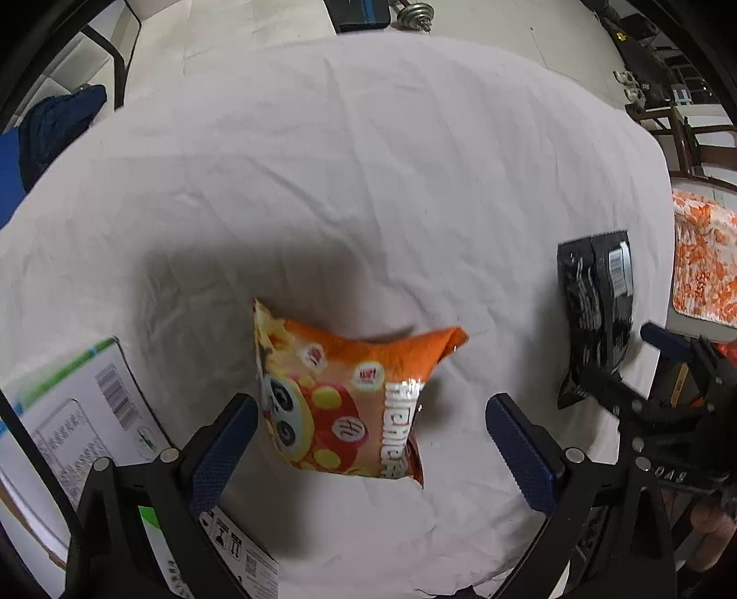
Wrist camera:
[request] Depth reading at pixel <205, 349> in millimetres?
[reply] Approx. 110 mm
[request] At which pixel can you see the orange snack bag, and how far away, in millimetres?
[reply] <341, 401>, 96 mm
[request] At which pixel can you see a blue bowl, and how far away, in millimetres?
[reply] Blue bowl not found
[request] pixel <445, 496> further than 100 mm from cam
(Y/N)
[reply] Y
